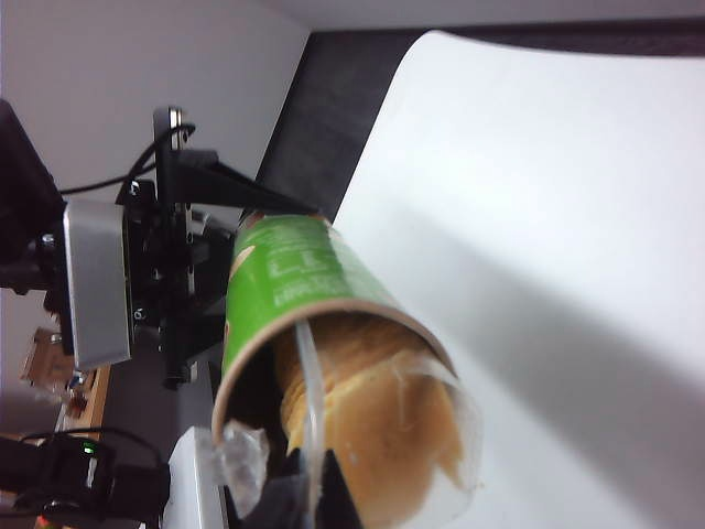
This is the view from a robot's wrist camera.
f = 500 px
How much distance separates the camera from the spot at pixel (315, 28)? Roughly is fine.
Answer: 11 ft
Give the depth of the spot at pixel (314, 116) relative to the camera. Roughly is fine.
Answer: 10 ft
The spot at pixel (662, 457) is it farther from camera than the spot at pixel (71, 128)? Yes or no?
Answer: No
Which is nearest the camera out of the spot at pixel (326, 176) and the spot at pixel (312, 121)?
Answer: The spot at pixel (326, 176)
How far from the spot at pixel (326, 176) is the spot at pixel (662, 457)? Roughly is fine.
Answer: 8 ft
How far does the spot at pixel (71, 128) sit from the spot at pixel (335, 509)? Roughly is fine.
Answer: 11 ft
